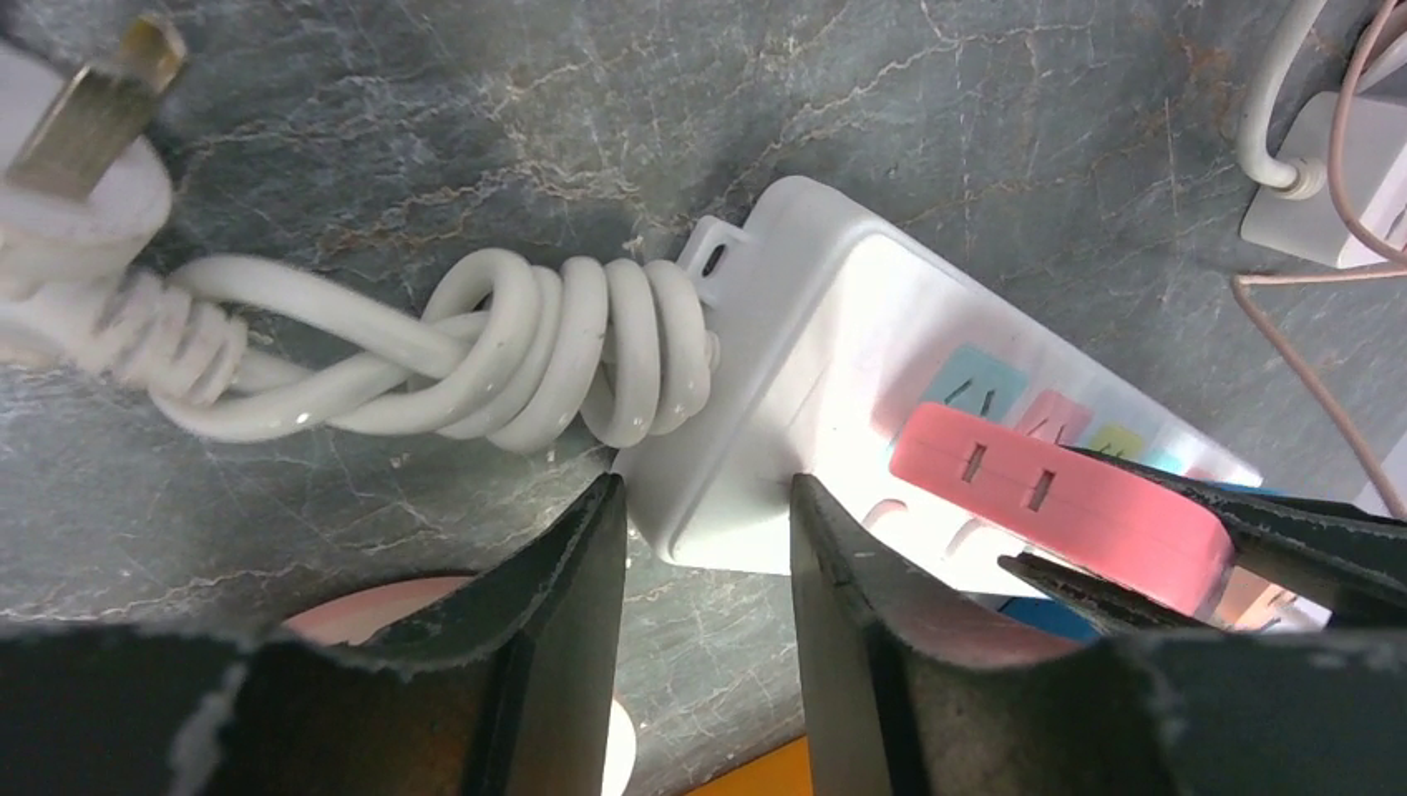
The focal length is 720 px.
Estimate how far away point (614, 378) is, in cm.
12.0
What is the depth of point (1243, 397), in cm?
33.5
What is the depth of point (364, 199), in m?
0.109
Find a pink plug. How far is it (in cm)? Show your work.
Location: (1062, 496)
Edge pixels: (1044, 551), (1088, 456)
Apparent size = sqrt((1088 - 1044)^2 + (551 - 456)^2) = 105 px
True size ≈ 1.7 cm
Distance = focal length * true size / apparent size = 720 * 1.7 / 105 = 11.7 cm
